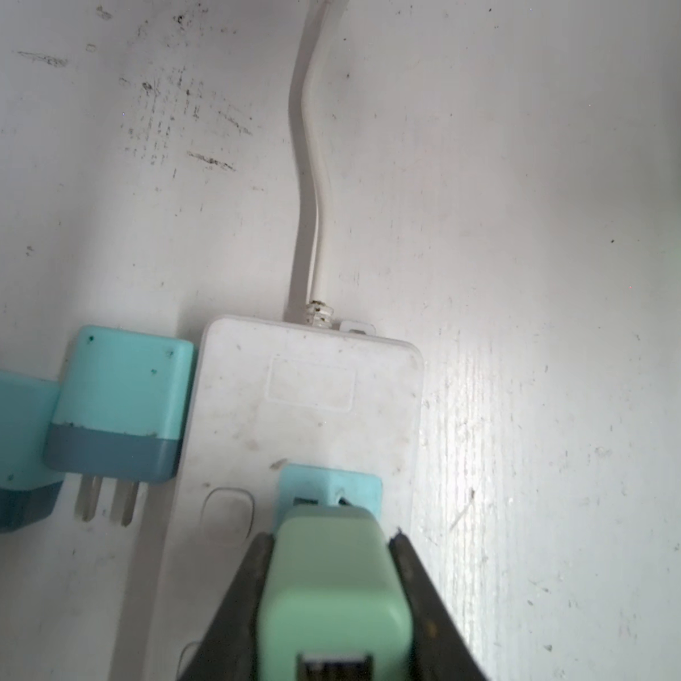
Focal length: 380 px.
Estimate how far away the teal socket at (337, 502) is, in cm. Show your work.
Real size ≈ 3.4 cm
Edges: (277, 497), (381, 506)
Apparent size = √((381 − 277)² + (506 − 497)²) = 104 px
Depth = focal length × real size / apparent size = 380 × 3.4 / 104 = 12.4 cm
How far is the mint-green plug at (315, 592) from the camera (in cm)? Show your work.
Real size ≈ 2.4 cm
Edges: (261, 592), (403, 592)
Apparent size = 403 − 261 = 142 px
Depth = focal length × real size / apparent size = 380 × 2.4 / 142 = 6.4 cm
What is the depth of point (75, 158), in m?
0.165
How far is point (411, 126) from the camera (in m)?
0.185
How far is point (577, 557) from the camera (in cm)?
16.1
